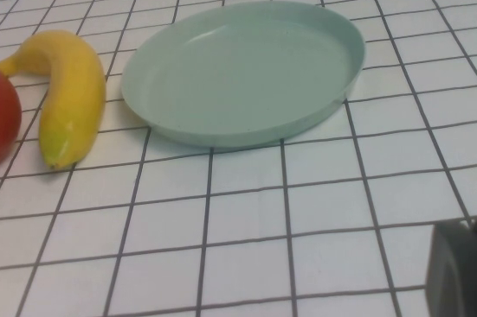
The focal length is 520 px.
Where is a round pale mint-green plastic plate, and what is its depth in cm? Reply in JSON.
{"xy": [244, 74], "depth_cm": 39.1}
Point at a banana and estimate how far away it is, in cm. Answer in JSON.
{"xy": [58, 53], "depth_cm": 38.9}
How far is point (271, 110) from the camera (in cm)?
35.3
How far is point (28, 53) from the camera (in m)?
0.42
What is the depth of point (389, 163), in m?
0.31
